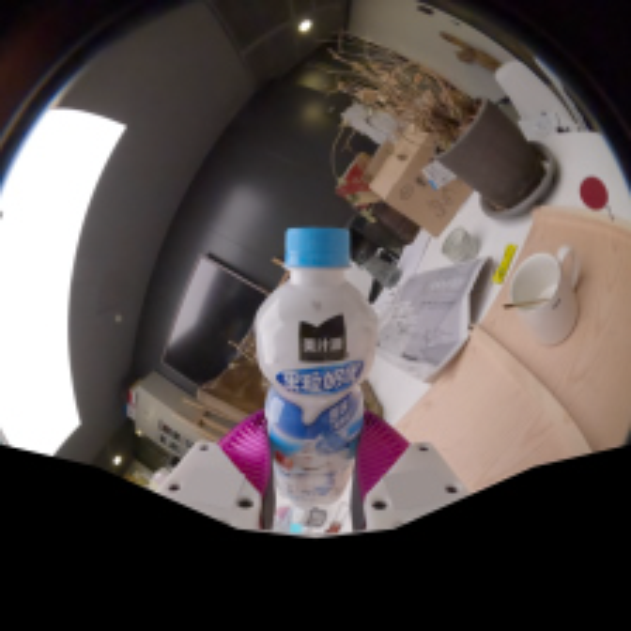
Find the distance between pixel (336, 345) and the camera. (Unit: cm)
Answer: approx. 9.2 centimetres
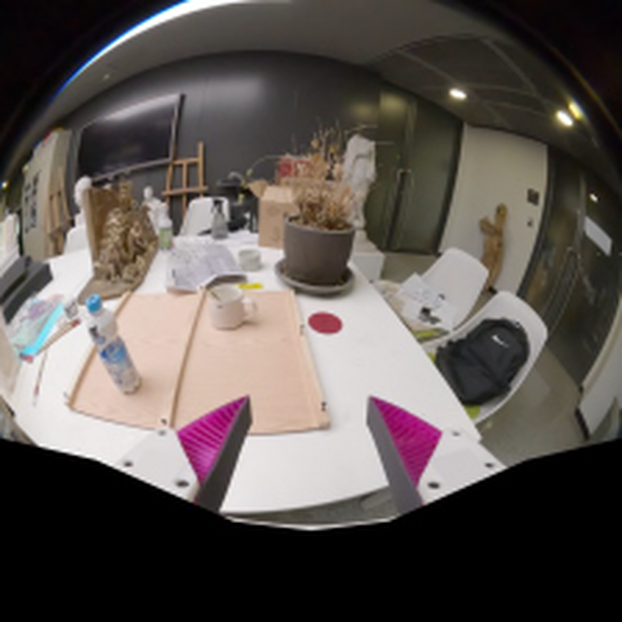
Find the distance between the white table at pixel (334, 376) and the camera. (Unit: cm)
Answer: approx. 49.1 centimetres
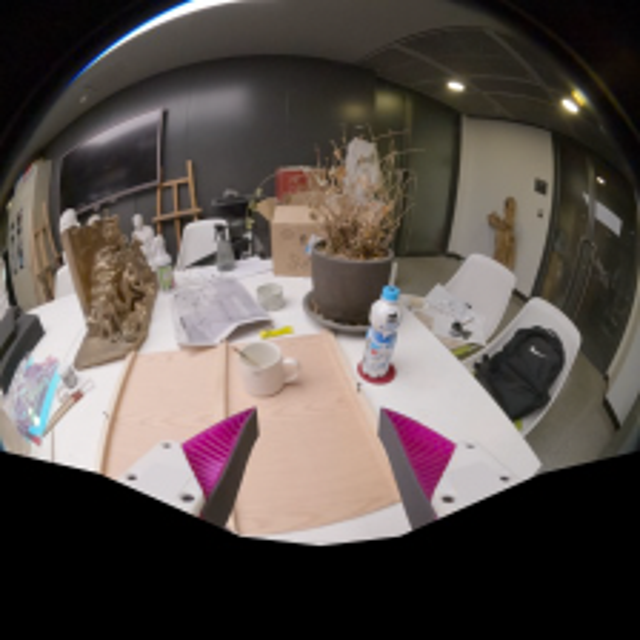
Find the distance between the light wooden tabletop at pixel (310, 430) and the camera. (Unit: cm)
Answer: approx. 42.0 centimetres
